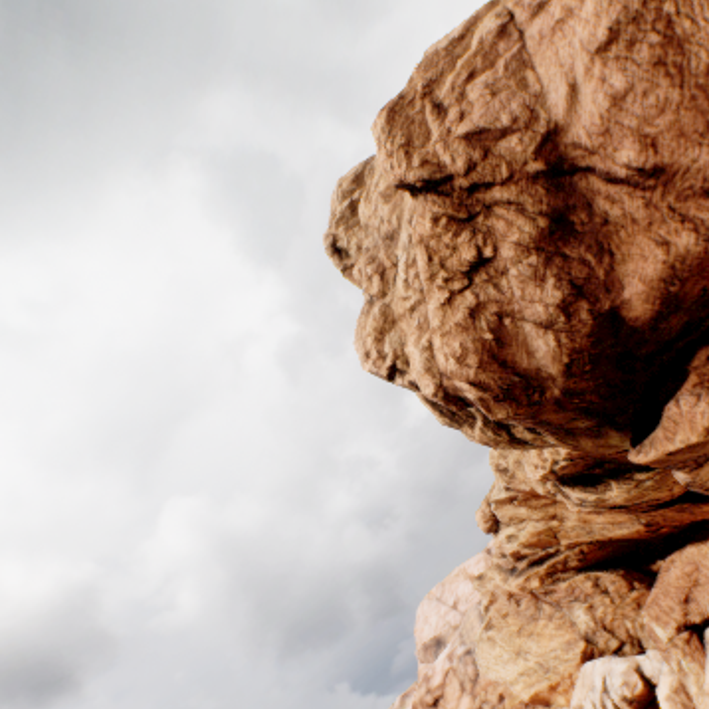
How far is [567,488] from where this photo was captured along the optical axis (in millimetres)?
43162

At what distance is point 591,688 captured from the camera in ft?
177

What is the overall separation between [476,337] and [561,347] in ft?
8.70

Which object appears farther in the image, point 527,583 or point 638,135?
point 527,583

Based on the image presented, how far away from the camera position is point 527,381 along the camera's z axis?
63.3 feet

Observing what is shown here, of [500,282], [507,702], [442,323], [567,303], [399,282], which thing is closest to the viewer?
[567,303]

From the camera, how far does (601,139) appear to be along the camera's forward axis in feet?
55.1

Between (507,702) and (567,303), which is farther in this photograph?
(507,702)

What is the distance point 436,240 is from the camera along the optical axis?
2048 centimetres

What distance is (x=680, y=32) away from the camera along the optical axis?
15.3 metres

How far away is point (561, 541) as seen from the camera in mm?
57183

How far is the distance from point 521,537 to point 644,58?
166ft

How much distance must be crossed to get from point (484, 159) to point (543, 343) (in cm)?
552

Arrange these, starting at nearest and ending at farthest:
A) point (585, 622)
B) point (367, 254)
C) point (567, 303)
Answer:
1. point (567, 303)
2. point (367, 254)
3. point (585, 622)

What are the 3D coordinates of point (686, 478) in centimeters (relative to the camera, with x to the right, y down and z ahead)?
(1181, 442, 2145)

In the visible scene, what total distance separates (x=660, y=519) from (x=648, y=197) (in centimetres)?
3898

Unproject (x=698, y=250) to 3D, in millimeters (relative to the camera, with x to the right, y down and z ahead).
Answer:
(8674, -2502, 15963)

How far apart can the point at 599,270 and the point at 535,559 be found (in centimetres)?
4850

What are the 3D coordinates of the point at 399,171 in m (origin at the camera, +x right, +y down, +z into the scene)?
(1.52, -5.52, 20.61)

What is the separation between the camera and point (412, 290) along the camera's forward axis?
22.9 meters

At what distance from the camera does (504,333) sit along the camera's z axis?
19.3 meters

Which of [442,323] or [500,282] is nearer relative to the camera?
[500,282]

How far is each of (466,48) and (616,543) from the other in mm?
49574
